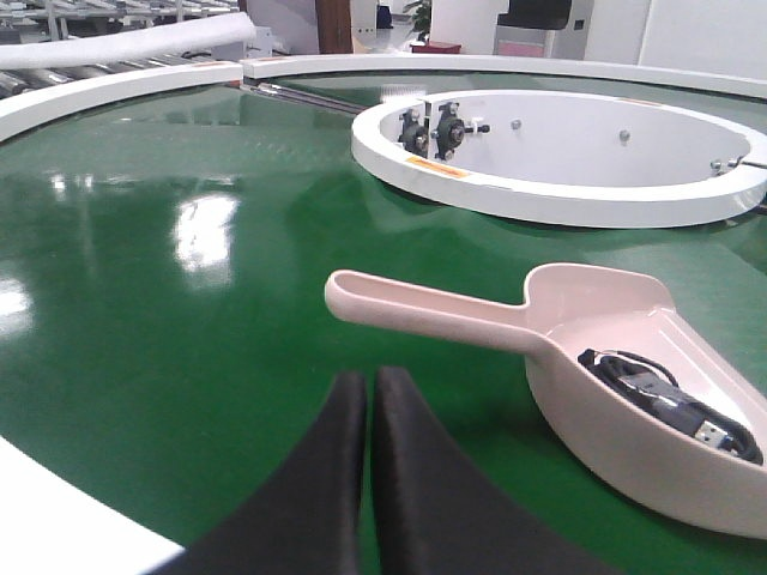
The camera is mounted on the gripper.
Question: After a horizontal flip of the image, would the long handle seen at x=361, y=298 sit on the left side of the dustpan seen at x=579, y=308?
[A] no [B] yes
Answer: A

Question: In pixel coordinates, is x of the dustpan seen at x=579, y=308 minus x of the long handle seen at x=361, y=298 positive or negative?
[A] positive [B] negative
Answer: A

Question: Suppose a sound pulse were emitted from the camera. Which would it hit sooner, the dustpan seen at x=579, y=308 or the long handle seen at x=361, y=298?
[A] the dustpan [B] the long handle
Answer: B

